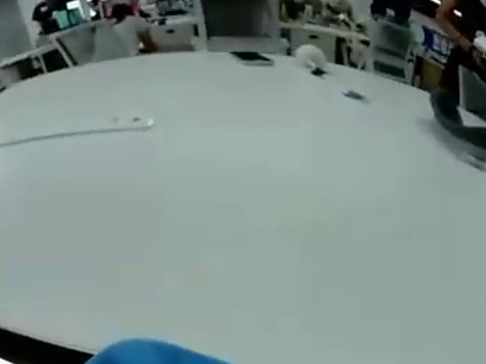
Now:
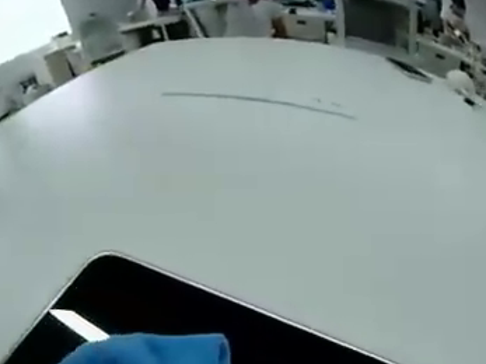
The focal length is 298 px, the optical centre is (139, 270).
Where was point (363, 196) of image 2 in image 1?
[125, 204]
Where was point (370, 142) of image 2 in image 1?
[158, 146]
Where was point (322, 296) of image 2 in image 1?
[61, 302]
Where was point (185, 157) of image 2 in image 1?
out of view
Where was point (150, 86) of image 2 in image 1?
out of view
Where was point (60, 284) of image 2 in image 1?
out of view
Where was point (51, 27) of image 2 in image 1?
out of view
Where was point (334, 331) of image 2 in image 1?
[65, 329]
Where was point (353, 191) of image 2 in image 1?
[116, 202]
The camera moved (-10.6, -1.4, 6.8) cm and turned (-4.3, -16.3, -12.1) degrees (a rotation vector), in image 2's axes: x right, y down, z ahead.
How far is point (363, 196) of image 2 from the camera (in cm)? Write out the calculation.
In image 1: (125, 204)
Lens distortion: too large to triangulate
Depth ≈ 18.6 cm
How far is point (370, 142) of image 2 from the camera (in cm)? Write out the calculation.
In image 1: (158, 146)
Lens distortion: too large to triangulate
Depth ≈ 22.7 cm
